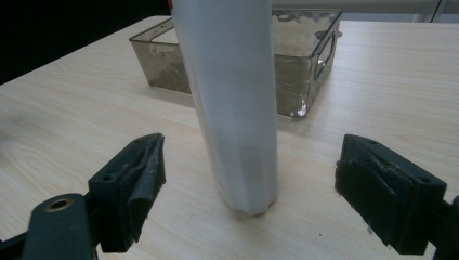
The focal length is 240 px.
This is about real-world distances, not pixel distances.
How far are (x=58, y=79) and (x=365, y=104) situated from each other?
530mm

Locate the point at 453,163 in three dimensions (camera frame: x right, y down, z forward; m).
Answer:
(0.198, 0.030, 0.207)

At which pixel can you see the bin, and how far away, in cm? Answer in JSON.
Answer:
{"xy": [302, 60], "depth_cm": 22.3}

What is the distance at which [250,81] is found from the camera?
121 mm

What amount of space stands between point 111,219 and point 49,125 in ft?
1.165

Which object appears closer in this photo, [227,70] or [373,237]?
[227,70]

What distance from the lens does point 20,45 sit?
106.9 cm

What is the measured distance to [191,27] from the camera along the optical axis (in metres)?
0.105

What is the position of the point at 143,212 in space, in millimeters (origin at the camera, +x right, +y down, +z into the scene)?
(-27, 26, 75)

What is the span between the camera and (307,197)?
0.657 feet

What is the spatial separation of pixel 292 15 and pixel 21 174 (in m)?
0.410

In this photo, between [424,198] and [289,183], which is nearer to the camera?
[424,198]

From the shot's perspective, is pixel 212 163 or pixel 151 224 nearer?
pixel 212 163

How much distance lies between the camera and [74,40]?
125.3 cm

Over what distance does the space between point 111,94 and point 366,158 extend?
390mm

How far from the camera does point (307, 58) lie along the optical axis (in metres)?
0.221

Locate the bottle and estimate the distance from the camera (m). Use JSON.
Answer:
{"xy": [233, 102], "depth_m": 0.128}

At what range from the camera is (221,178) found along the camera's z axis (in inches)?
6.94

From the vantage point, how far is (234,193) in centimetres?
18.0
